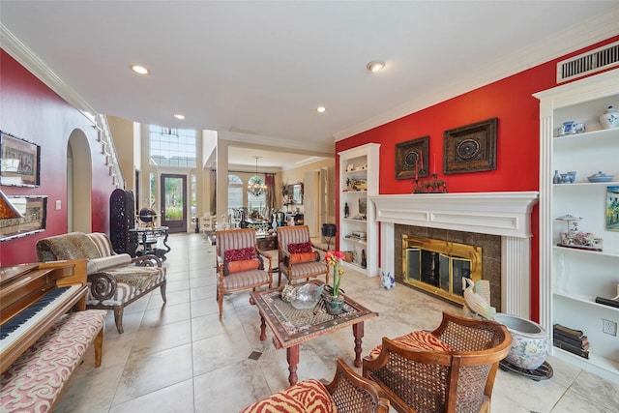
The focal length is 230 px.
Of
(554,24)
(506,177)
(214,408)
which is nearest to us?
(214,408)

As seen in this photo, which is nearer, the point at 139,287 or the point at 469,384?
the point at 469,384

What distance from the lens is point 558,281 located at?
209 cm

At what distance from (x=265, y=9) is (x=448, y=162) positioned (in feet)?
8.49

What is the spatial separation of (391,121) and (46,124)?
4.47 meters

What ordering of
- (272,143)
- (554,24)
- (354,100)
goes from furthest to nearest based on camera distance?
(272,143)
(354,100)
(554,24)

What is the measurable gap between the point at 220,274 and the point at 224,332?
2.12 feet

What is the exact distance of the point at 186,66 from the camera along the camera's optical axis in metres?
2.42

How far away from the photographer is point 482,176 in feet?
8.51

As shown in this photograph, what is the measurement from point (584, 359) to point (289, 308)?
2446 millimetres

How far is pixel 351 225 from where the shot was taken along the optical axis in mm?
4719

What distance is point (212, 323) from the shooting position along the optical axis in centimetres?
251

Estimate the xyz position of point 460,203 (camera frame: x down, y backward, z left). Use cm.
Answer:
(-3, -265, -177)

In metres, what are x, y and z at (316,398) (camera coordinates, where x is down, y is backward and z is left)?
(0.92, -1.08, -0.03)

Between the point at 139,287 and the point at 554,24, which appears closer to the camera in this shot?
the point at 554,24

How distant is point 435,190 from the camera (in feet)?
9.93

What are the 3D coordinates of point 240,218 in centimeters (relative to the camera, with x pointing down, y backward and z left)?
(45, -890, 270)

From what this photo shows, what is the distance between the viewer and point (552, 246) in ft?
6.47

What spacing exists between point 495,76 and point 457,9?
1.16m

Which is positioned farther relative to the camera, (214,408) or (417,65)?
(417,65)

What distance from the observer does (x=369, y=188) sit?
12.8 ft

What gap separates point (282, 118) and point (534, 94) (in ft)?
10.4

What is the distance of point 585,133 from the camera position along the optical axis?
180 cm
